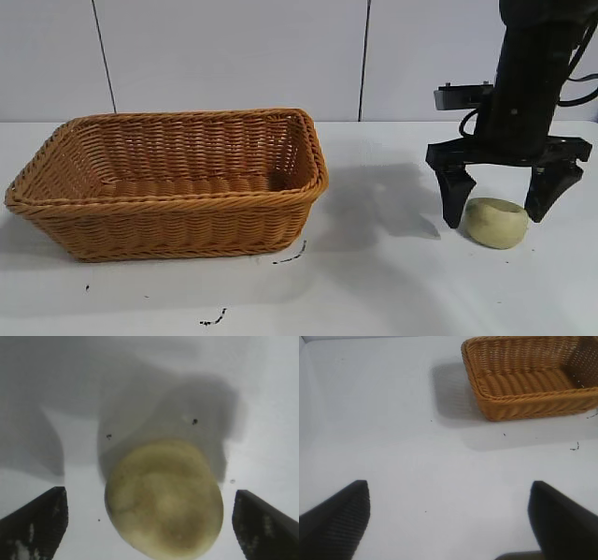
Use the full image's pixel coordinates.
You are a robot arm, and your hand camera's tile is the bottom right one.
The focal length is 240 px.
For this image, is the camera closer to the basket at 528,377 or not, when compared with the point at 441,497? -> No
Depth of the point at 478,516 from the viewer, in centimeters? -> 34
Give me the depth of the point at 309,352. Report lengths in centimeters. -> 57
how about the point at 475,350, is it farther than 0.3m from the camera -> Yes
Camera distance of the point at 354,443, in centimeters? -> 41
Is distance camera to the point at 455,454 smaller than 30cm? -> No
